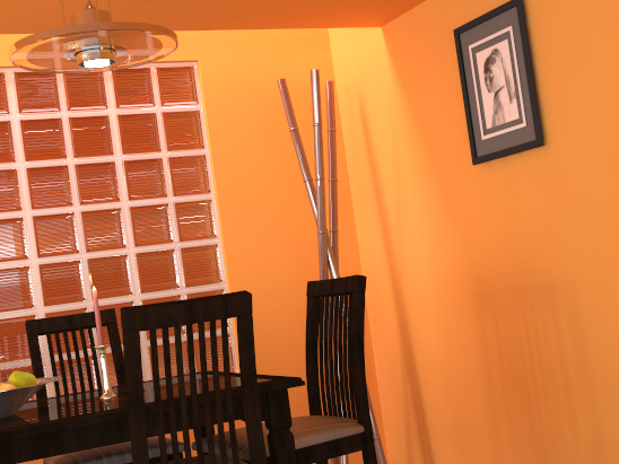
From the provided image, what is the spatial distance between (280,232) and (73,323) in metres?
1.10

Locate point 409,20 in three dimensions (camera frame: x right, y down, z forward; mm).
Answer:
(359, -759, 3617)

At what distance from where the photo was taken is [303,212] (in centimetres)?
405

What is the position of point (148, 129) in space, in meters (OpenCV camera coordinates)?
(-0.61, -0.39, 3.82)

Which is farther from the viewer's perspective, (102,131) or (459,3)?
(102,131)

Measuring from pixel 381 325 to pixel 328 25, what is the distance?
3.97 feet

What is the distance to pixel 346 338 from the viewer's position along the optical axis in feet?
9.27

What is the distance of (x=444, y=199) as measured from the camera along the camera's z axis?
3.53 meters

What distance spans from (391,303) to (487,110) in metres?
1.01

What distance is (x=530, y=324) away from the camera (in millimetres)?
3165

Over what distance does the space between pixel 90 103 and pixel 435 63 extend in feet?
4.20

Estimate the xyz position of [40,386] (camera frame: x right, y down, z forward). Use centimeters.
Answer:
(-65, 37, 242)

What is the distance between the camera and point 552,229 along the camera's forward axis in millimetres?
3019

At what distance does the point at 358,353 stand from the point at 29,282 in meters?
1.42

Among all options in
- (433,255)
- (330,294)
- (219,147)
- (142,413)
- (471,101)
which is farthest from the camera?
(219,147)

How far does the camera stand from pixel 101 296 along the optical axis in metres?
3.68

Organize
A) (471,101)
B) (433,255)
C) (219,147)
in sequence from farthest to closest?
(219,147), (433,255), (471,101)

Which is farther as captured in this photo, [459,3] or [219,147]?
[219,147]

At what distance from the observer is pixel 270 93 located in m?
4.04

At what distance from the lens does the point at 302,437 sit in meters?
2.60

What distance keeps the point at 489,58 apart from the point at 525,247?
24.1 inches

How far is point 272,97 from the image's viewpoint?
13.3ft
